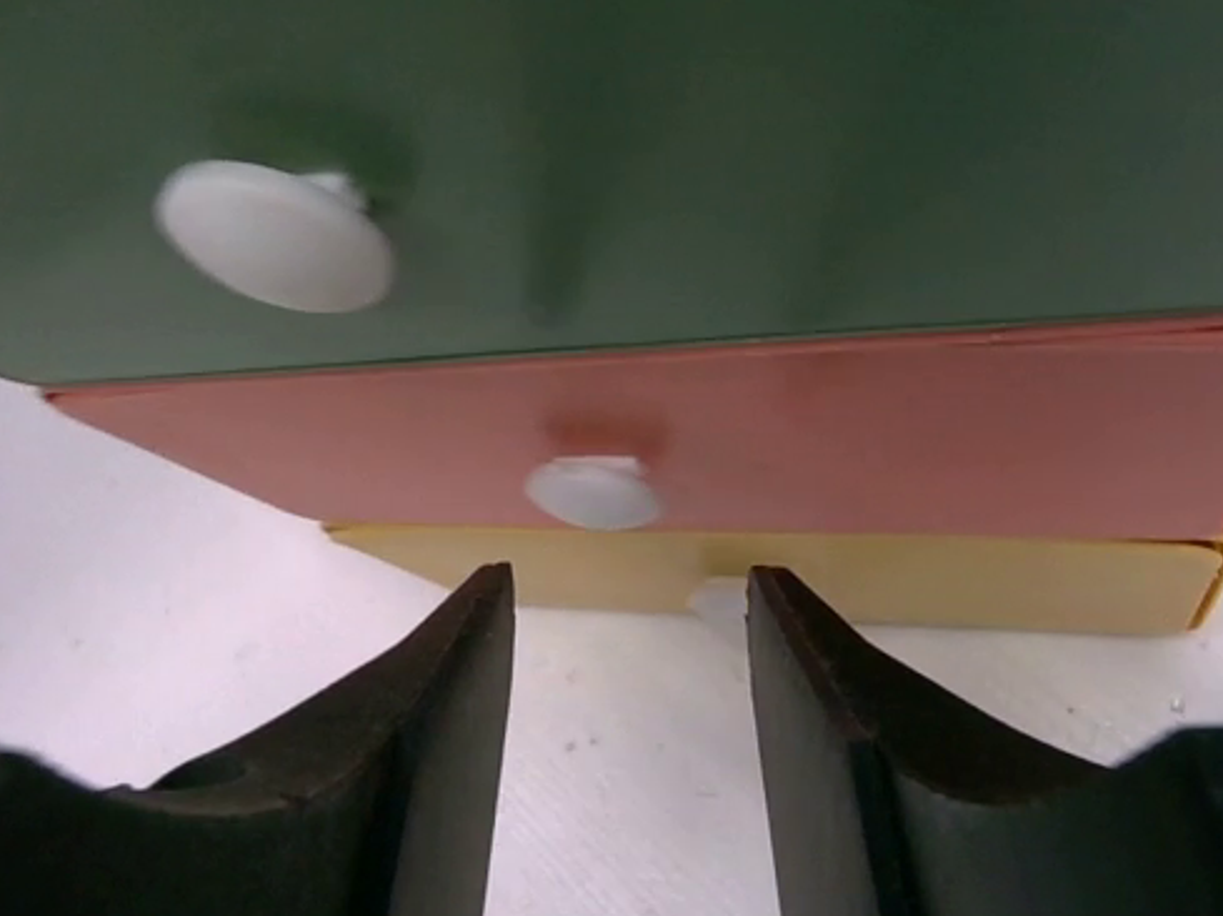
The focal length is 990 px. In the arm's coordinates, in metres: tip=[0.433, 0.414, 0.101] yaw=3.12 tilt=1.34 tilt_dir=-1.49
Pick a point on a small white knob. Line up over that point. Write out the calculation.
Small white knob: pixel (283, 239)
Spot straight below the gripper: (803, 727)
Gap right in the picture ≈ -0.005 m
Gap up in the picture ≈ 0.016 m
Picture right, in the arm's axes = (cos(yaw), sin(yaw)) = (cos(3.12), sin(3.12)) = (-1.000, 0.022)
Picture up, in the arm's axes = (-sin(yaw), cos(yaw)) = (-0.022, -1.000)
Move = gap right * picture right + gap up * picture up = -0.005 * (-1.000, 0.022) + 0.016 * (-0.022, -1.000) = (0.005, -0.016) m
New position = tip + move = (0.433, 0.414) + (0.005, -0.016) = (0.438, 0.398) m
Distance to move = sqrt(0.005^2 + (-0.016)^2) = 0.017 m
Already lined up (within 0.02 m)? 0.017 < 0.02, so yes
